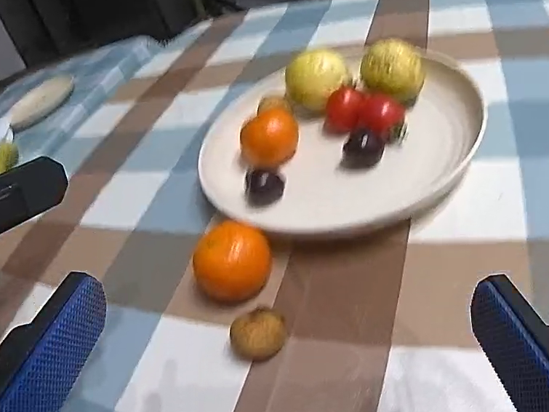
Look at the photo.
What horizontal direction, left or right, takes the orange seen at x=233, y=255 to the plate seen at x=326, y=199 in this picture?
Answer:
right
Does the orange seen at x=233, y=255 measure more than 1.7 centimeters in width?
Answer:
Yes.
